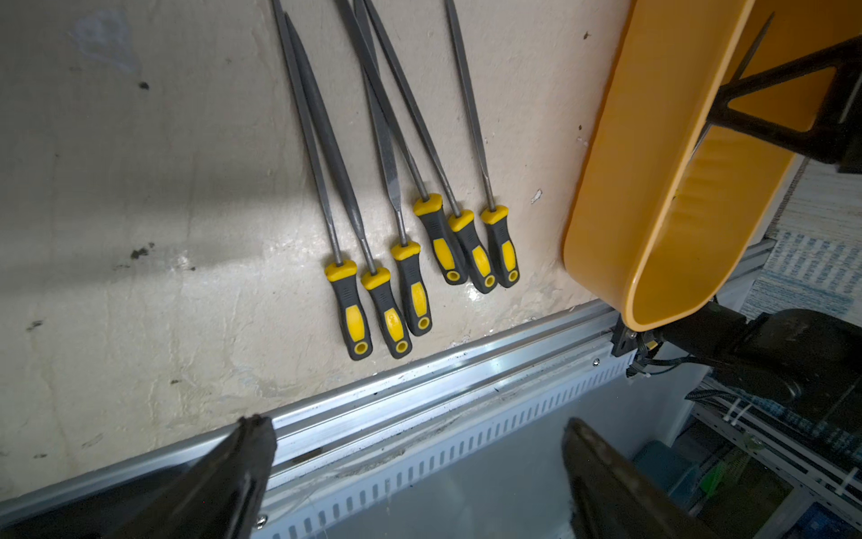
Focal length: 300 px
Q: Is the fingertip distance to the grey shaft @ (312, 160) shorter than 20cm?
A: yes
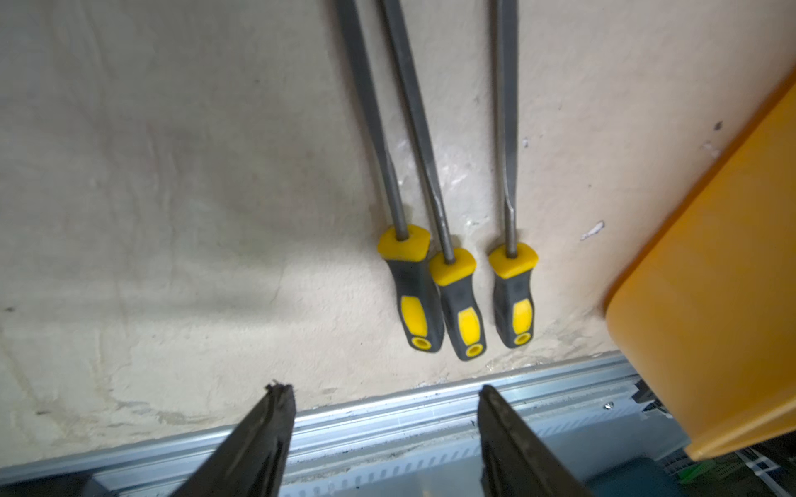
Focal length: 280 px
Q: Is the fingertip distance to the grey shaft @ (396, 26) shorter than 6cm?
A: no
